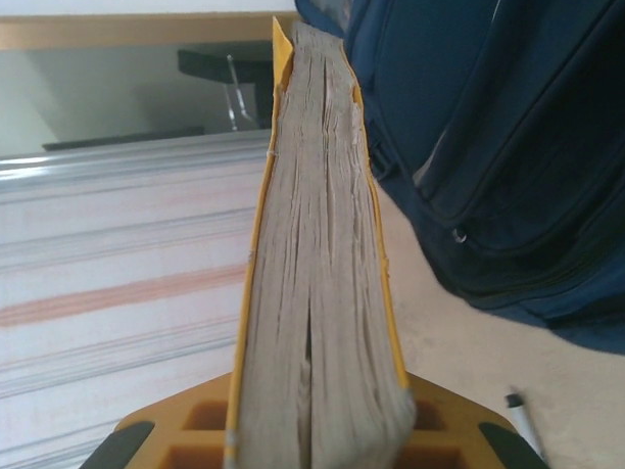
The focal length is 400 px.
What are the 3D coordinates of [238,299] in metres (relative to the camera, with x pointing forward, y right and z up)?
(0.695, -0.127, -0.113)

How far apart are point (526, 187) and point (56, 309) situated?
68.1 centimetres

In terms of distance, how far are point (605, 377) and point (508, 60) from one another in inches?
7.10

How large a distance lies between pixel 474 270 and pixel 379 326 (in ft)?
0.63

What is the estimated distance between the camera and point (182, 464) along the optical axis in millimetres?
61

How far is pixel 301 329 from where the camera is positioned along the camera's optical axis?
6.4 centimetres

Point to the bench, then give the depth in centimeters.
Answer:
(469,361), 34.1 centimeters

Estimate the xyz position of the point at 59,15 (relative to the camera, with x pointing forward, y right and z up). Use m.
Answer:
(0.509, -0.324, 0.280)

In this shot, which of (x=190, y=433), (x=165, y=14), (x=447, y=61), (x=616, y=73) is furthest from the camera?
(x=165, y=14)

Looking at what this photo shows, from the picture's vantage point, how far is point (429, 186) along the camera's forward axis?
0.25 meters

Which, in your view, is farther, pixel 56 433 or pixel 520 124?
pixel 56 433

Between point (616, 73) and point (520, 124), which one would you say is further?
point (520, 124)

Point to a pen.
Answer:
(522, 422)

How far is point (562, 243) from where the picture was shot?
17.8cm

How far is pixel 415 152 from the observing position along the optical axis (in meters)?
0.26

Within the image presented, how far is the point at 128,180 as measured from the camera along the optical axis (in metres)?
0.71

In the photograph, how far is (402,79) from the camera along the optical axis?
0.26 metres

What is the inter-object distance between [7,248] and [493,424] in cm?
76.5

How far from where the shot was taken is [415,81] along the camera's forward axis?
0.24m
